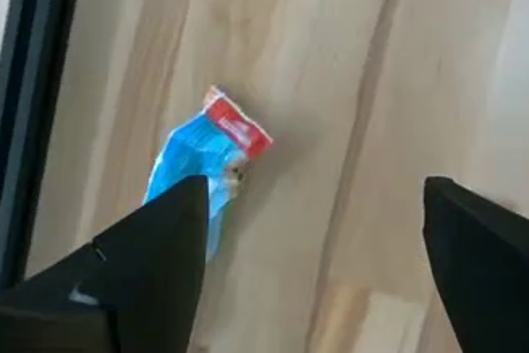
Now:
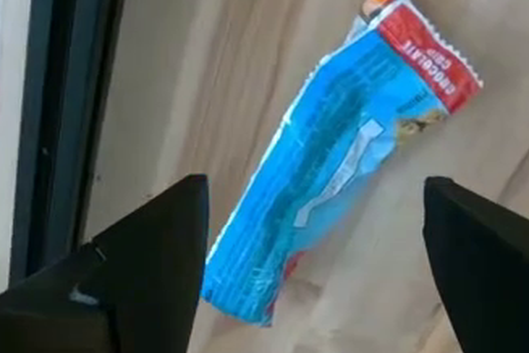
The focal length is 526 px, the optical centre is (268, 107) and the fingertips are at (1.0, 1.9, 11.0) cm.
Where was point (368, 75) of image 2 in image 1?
[197, 138]
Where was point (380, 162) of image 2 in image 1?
[220, 211]
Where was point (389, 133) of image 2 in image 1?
[222, 186]
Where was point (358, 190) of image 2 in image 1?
[213, 236]
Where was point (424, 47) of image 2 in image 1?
[232, 120]
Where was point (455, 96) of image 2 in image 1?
[250, 146]
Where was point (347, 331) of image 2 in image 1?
out of view
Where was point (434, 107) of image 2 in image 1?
[239, 156]
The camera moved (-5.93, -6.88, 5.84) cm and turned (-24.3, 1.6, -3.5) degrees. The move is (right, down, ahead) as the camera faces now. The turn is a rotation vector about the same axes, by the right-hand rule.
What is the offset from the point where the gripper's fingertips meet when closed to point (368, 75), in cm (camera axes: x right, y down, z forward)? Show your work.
Match in image 1: (197, 138)
Lens distortion: small
Corrected for the turn = (197, 138) rotated by (24.3, -1.6, 3.5) degrees = (182, -100)
Shift in x = 182 - 368 = -186 px
Pixels from centre = 182 - 268 = -86 px
Depth = (focal length * move right - pixels from centre * move ahead) / shift = (526 * (-5.93) - (-86) * 5.84) / (-186) = (-3119.18 - (-502.24)) / (-186) = -2616.94 / (-186) = 14.1 cm
Right of the camera = (x - centre x) * depth / focal length = (368 - 268) * 14.1 / 526 = 2.7 cm
Down from the camera = (y - centre y) * depth / focal length = (75 - 107) * 14.1 / 526 = -0.9 cm
From the fingertips = (right, down, depth) - fingertips = (2.7, -0.9, 14.1) - (1.0, 1.9, 11.0) = (1.7, -2.8, 3.1) cm
Between the fingers? no
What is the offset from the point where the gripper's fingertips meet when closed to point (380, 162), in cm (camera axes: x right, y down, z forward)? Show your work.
Match in image 1: (220, 211)
Lens distortion: small
Corrected for the turn = (220, 211) rotated by (24.3, -1.6, 3.5) degrees = (205, -19)
Shift in y = -19 - 162 = -181 px
Pixels from centre = -19 - 107 = -126 px
Depth = (focal length * move down - pixels from centre * move ahead) / shift = (526 * (-6.88) - (-126) * 5.84) / (-181) = (-3618.88 - (-735.84)) / (-181) = -2883.04 / (-181) = 15.9 cm
Right of the camera = (x - centre x) * depth / focal length = (380 - 268) * 15.9 / 526 = 3.4 cm
Down from the camera = (y - centre y) * depth / focal length = (162 - 107) * 15.9 / 526 = 1.7 cm
From the fingertips = (right, down, depth) - fingertips = (3.4, 1.7, 15.9) - (1.0, 1.9, 11.0) = (2.4, -0.2, 4.9) cm
Between the fingers? no
